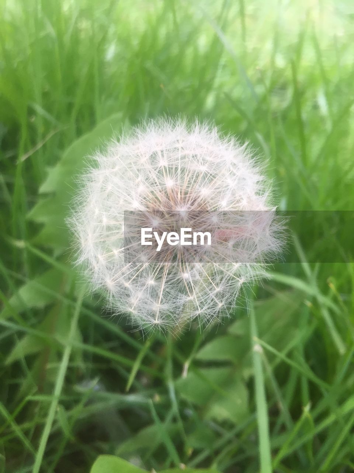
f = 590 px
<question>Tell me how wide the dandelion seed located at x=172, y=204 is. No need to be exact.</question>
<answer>That'd be about 4 cm.</answer>
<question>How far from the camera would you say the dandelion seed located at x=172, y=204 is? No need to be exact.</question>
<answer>It's roughly 12 cm from the lens.</answer>
